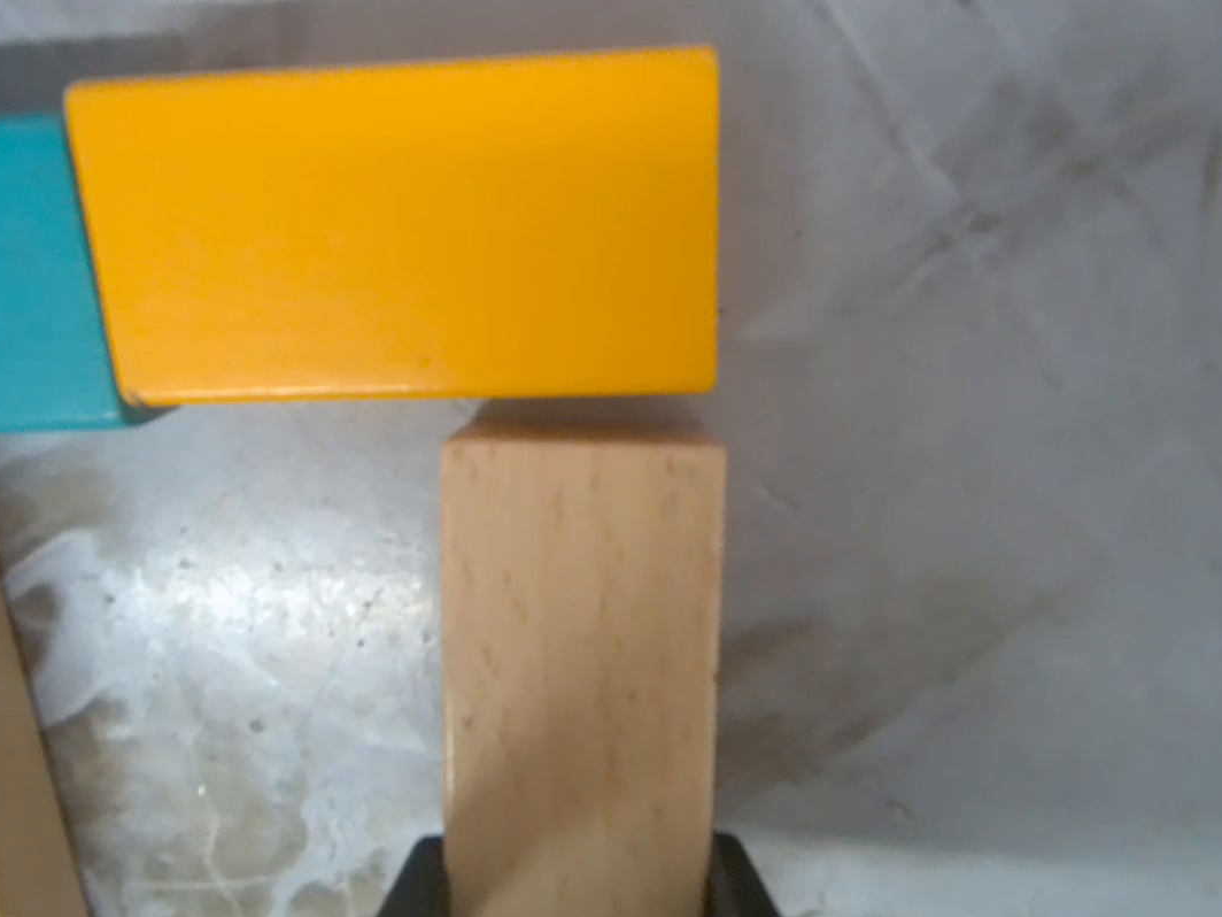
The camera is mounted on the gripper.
the short orange-yellow block at (422, 228) actual length (centimeters) ... 6
